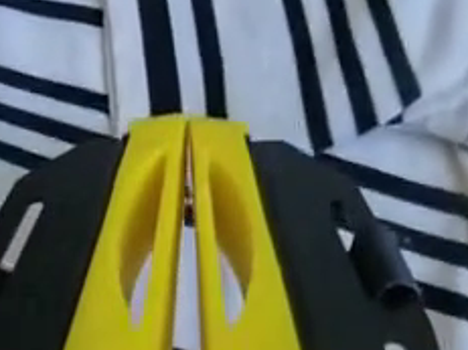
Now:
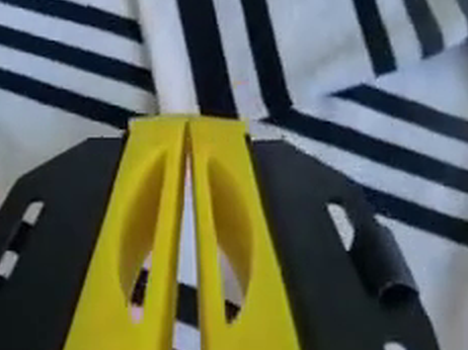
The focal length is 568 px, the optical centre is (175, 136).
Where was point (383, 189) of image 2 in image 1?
hidden
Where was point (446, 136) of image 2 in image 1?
[413, 203]
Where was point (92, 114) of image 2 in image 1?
hidden
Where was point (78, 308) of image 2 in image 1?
on the gripper
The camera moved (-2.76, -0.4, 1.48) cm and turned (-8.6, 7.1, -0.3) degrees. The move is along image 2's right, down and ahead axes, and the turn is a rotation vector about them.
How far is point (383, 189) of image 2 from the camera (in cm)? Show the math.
Match in image 1: hidden, so can't triangulate
Depth ≈ 15.6 cm
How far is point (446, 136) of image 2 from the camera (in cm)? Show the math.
Match in image 1: (413, 203)
Lens distortion: too large to triangulate
Depth ≈ 15.4 cm
